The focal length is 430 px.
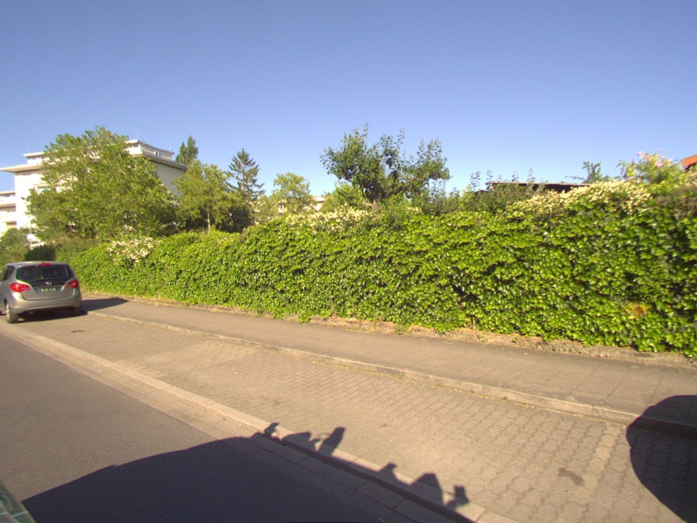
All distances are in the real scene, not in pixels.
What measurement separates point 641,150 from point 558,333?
4.13 metres

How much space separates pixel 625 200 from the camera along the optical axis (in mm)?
5636

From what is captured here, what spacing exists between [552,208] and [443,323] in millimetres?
2293

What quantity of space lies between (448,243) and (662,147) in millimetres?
4317

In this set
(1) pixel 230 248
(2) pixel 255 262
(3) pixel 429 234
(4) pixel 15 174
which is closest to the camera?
(3) pixel 429 234

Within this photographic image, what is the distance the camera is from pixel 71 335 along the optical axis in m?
8.74

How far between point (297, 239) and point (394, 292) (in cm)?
254

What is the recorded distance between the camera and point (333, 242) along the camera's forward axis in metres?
8.34

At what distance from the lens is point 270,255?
9.49m

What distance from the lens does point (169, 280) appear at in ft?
43.7

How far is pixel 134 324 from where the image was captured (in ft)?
32.0

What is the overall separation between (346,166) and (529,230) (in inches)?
184

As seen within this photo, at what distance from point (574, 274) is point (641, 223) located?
3.16ft

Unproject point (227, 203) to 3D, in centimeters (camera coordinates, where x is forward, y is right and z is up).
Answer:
(5253, -1482, 685)

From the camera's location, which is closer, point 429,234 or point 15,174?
point 429,234

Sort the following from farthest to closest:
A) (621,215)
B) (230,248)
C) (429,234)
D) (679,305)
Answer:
(230,248), (429,234), (621,215), (679,305)

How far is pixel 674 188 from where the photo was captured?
5.51 metres

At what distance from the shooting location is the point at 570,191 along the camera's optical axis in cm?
596

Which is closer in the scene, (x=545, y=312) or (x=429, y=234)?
(x=545, y=312)

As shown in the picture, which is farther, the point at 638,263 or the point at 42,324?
the point at 42,324

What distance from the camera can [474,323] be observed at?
22.9 ft

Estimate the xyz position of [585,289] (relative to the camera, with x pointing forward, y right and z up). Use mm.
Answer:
(5738, 3040, -350)

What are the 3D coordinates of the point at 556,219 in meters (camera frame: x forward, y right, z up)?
(6.08, 2.83, 0.56)
